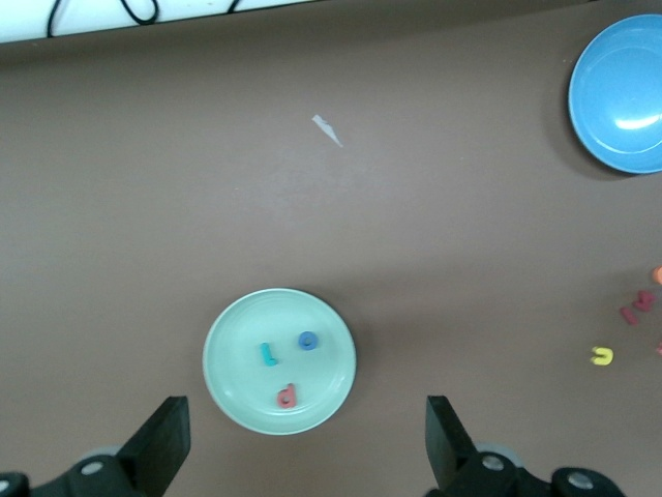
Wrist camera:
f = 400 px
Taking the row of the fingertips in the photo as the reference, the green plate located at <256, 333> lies above it.
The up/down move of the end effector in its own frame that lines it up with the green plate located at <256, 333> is 8 cm down.
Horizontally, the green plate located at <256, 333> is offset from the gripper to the left.
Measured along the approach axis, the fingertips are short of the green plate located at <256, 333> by 37 cm.
